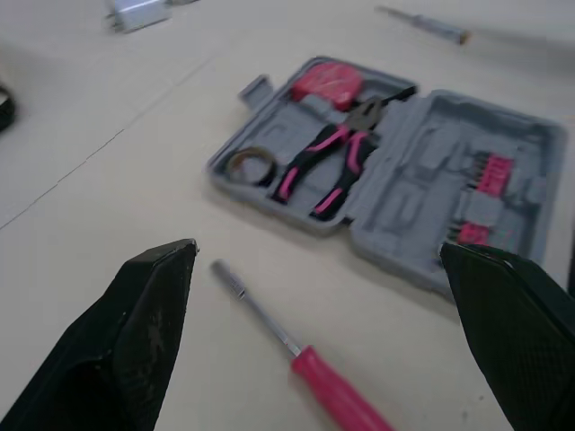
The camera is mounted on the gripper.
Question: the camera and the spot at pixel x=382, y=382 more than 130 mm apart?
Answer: yes

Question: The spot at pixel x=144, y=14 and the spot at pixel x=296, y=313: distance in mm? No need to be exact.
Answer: 455 mm

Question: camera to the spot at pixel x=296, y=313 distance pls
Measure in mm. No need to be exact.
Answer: 230 mm

